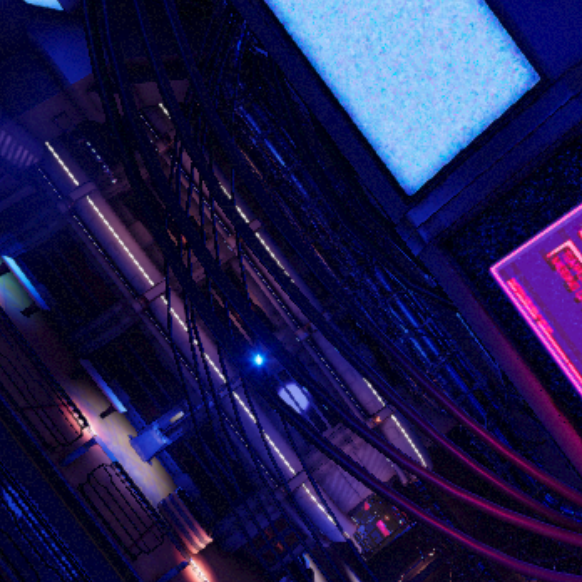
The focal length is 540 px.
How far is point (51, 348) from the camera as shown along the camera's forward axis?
21848 mm

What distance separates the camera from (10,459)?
14591 millimetres

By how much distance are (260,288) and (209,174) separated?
19514 mm

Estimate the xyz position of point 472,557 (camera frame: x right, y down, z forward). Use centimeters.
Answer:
(1209, 1783, 3292)

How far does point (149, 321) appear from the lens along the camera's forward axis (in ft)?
77.2

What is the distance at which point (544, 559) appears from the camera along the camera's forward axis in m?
20.9

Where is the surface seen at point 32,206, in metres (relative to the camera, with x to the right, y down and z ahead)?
(-10.71, -3.45, 25.43)

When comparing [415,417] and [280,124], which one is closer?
[415,417]

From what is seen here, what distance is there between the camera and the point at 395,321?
1594 cm

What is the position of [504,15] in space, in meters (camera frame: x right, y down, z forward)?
(1.48, -1.88, 3.64)

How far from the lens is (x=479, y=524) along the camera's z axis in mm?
29163

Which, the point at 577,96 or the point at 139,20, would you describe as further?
the point at 139,20

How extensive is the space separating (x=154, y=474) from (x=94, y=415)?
10.9 feet

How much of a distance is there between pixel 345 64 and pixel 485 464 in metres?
30.9

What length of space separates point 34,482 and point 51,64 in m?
14.7

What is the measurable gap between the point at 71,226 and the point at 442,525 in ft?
77.1

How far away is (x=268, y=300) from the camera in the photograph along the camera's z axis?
24361 mm

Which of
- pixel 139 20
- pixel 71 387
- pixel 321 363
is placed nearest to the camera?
pixel 139 20

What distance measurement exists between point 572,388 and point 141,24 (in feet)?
16.1

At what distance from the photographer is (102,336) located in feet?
78.7

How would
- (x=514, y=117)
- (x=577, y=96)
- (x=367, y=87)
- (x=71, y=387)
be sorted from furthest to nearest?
(x=71, y=387), (x=367, y=87), (x=514, y=117), (x=577, y=96)

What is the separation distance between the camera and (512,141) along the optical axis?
3.79m

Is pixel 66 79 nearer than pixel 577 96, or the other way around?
pixel 577 96
